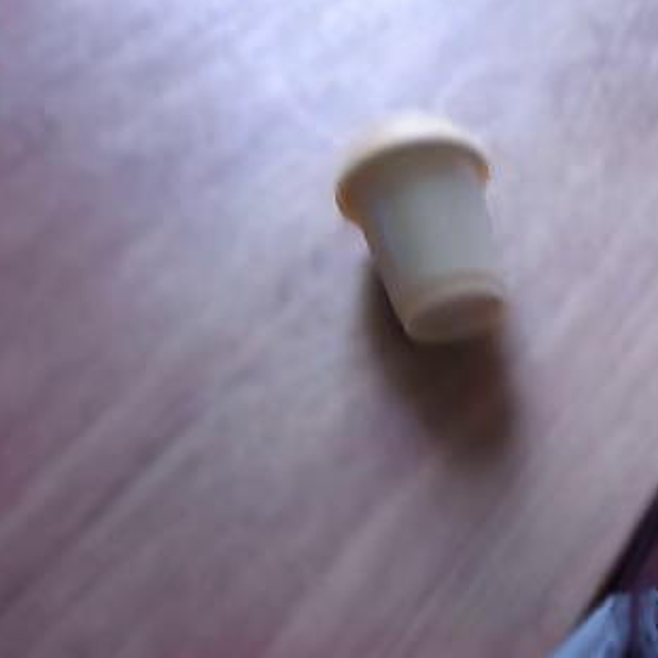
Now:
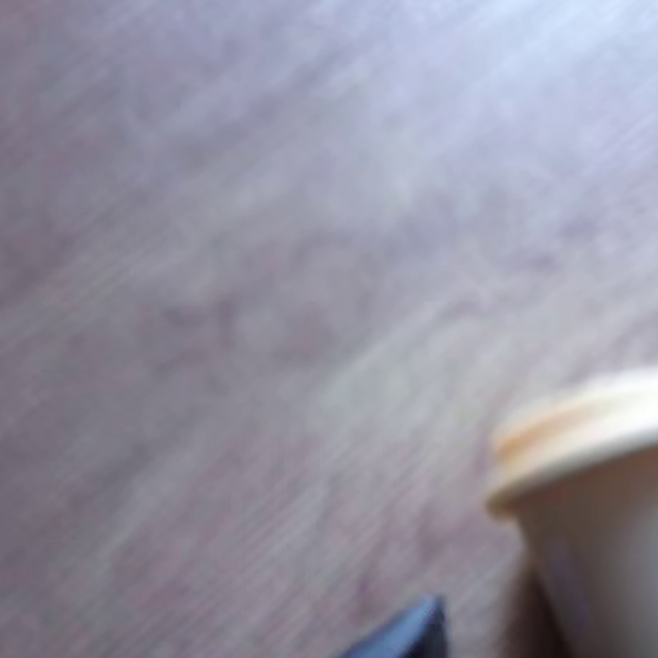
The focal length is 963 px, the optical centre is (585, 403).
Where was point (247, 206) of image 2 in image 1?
[172, 102]
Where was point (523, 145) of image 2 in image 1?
[348, 60]
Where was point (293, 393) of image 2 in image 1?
[221, 197]
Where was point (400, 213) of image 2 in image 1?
[273, 100]
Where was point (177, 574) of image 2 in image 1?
[164, 289]
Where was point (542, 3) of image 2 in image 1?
out of view
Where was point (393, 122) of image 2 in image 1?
[261, 51]
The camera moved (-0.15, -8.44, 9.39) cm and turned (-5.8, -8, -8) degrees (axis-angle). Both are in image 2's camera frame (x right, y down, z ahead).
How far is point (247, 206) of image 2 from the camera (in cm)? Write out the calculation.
In image 1: (172, 102)
Lens distortion: small
With the camera's turn undone = (172, 102) rotated by (5.8, 8, 8) degrees = (361, -38)
Disparity in y = -38 - 206 = -244 px
Pixels from centre = -38 - 403 = -441 px
Depth = (focal length * move down - pixels from centre * move ahead) / disparity = (963 * (-8.44) - (-441) * 9.39) / (-244) = (-8127.72 - (-4140.99)) / (-244) = -3986.73 / (-244) = 16.3 cm
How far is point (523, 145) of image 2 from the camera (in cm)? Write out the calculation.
In image 1: (348, 60)
Lens distortion: small
With the camera's turn undone = (348, 60) rotated by (5.8, 8, 8) degrees = (537, -67)
Disparity in y = -67 - 145 = -212 px
Pixels from centre = -67 - 403 = -470 px
Depth = (focal length * move down - pixels from centre * move ahead) / disparity = (963 * (-8.44) - (-470) * 9.39) / (-212) = (-8127.72 - (-4413.3)) / (-212) = -3714.42 / (-212) = 17.5 cm
